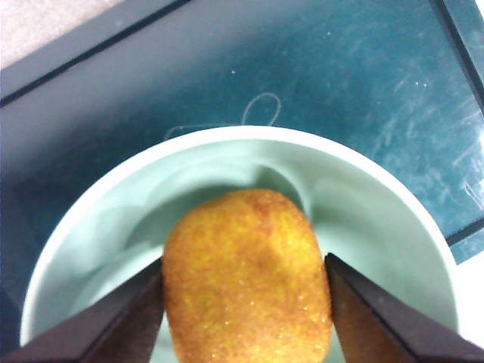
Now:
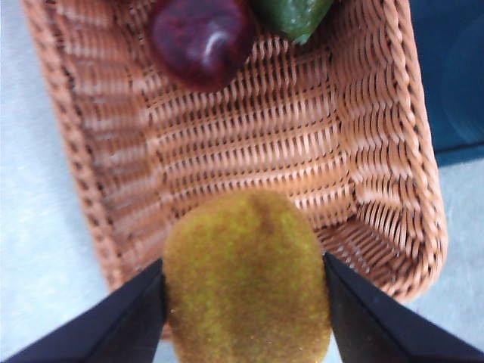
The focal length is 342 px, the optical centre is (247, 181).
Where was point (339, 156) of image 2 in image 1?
out of view
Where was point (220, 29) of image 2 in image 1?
out of view
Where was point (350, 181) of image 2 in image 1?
out of view
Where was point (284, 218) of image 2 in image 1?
moved
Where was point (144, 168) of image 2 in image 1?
out of view
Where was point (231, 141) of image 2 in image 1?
out of view
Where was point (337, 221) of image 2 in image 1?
out of view
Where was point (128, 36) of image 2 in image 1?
out of view
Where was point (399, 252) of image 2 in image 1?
out of view
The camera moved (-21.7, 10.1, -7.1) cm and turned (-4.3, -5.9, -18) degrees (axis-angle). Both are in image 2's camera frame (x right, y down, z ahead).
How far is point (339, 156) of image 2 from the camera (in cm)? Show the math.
In image 1: out of view, so can't triangulate
Estimated depth ≈ 23.9 cm
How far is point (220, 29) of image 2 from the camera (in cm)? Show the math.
In image 1: out of view, so can't triangulate
Estimated depth ≈ 18.0 cm
